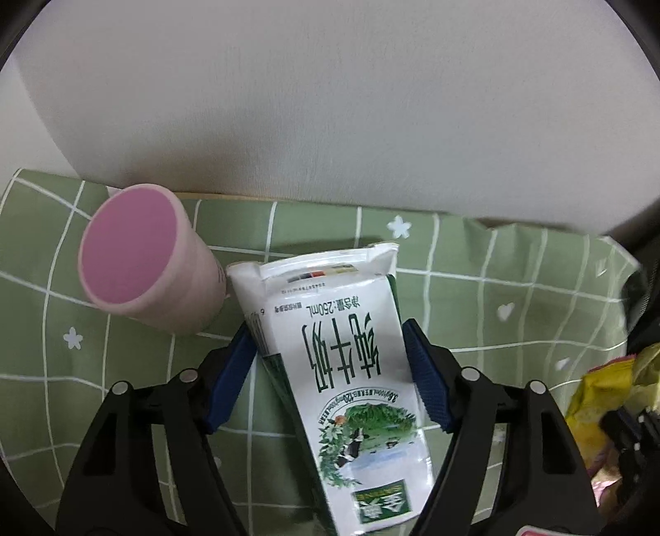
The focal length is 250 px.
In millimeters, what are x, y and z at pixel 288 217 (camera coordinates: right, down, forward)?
(-22, -28, 148)

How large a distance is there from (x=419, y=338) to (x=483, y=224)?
0.112m

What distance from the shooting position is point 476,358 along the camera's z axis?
145 mm

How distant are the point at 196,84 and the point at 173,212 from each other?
0.059 m

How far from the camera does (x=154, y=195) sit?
0.080 m

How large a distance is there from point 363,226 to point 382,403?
9.9 centimetres

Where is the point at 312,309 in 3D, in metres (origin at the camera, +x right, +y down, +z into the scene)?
(-0.006, 0.018, 0.103)

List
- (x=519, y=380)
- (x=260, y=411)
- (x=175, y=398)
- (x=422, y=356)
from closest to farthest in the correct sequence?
1. (x=175, y=398)
2. (x=422, y=356)
3. (x=260, y=411)
4. (x=519, y=380)

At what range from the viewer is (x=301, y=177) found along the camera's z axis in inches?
5.37

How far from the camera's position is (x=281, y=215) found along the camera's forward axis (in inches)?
5.81

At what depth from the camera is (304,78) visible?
0.081 meters

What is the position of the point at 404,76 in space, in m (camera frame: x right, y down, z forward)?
(0.031, -0.074, 0.076)

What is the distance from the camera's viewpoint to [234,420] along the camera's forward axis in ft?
0.362

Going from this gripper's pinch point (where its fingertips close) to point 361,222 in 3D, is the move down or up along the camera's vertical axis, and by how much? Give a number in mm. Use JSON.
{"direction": "up", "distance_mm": 60}

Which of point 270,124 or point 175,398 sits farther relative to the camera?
point 270,124

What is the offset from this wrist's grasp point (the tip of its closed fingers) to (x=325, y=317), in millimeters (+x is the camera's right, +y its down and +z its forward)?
(0, -13, -27)

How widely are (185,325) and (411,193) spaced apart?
0.468ft

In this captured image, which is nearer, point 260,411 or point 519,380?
point 260,411

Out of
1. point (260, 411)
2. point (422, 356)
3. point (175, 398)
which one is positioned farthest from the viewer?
point (260, 411)

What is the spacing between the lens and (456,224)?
0.156 m

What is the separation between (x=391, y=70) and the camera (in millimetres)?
74

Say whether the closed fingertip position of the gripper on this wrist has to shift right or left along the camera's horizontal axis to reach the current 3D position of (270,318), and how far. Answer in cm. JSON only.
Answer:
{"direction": "left", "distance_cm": 2.2}

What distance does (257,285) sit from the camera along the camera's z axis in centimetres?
10.7

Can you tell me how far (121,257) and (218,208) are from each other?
3.21 inches

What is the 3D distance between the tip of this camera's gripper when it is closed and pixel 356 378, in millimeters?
37

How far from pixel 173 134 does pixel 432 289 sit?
179mm

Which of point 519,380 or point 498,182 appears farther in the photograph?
point 519,380
